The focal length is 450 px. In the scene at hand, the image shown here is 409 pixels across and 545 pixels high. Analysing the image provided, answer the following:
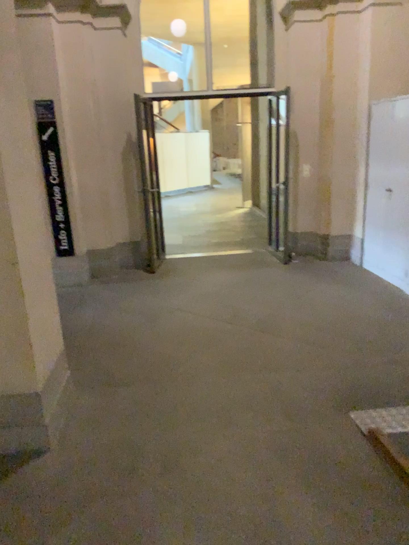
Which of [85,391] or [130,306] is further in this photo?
[130,306]

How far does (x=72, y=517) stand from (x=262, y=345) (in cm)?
196

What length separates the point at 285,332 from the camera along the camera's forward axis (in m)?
3.78

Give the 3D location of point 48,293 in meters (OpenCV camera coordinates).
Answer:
(-0.90, 0.16, 2.61)

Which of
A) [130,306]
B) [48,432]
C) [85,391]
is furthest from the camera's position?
[130,306]

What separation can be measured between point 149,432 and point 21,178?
1.53 m

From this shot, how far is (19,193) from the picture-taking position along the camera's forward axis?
223cm

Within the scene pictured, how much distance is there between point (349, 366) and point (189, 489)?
5.08 ft

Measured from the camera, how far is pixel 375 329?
372 centimetres

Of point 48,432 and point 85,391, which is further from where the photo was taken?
point 85,391

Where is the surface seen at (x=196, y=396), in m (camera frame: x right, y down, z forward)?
(-0.05, 0.83, 2.88)

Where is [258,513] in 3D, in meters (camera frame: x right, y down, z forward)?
(0.23, 1.07, 1.95)

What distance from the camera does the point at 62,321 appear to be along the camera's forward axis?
167 inches

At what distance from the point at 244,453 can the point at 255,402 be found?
0.48m

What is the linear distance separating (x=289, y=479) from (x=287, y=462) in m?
0.12

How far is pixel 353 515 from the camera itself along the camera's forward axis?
75.0 inches

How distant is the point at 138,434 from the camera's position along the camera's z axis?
8.27ft

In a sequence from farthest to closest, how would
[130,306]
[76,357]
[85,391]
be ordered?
[130,306] → [76,357] → [85,391]

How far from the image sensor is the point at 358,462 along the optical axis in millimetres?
2221

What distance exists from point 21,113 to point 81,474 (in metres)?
1.83

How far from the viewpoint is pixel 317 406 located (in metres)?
2.70

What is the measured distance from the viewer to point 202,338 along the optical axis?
12.3 ft
